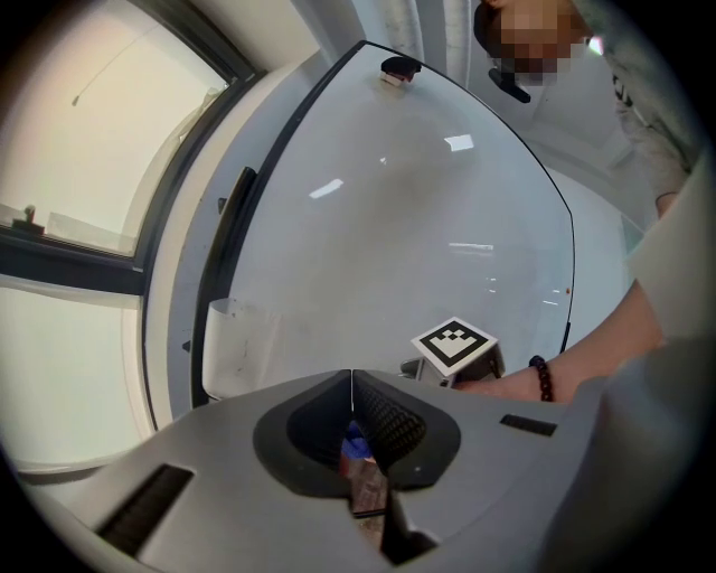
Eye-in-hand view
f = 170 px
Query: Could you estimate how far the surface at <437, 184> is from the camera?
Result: 258 mm
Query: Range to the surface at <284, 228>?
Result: 201 mm
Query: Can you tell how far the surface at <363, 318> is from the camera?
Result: 237 mm
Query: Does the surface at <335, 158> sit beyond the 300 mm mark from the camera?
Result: nope
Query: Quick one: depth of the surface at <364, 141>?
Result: 221 mm
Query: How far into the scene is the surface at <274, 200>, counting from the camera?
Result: 196 mm
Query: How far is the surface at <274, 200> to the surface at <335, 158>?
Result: 109 mm
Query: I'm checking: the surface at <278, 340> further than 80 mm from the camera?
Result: yep
